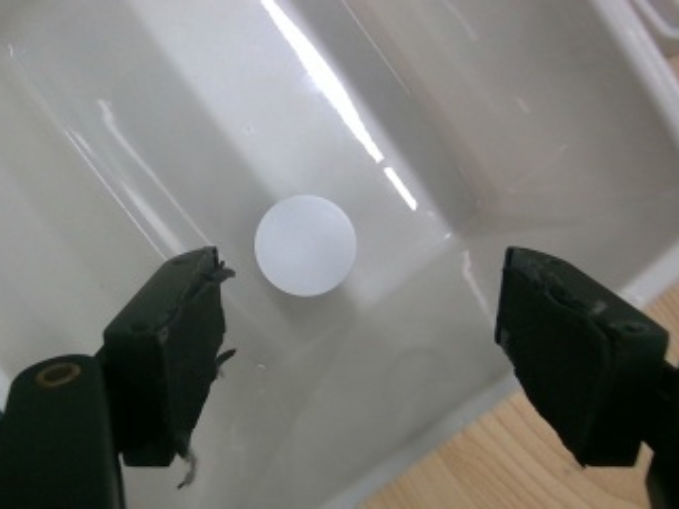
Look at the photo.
The spot at (73, 276) and the spot at (402, 257): distance (centimetres)? No need to be exact. Answer: 15
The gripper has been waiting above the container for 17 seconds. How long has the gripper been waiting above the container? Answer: It has been waiting for 17 seconds.
checking depth order, the spot at (266, 355) or the ball seen at (304, 247) nearer the camera? Answer: ball seen at (304, 247)
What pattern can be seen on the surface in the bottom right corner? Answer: It has a light brown wood grain pattern.
Judging from the image, how far is the spot at (315, 132) from the ball seen at (304, 247) (centimetres)? No need to be exact. Answer: 8
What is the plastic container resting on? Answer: The container is resting on a light wooden surface.
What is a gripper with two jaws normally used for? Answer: Grasping and picking up objects
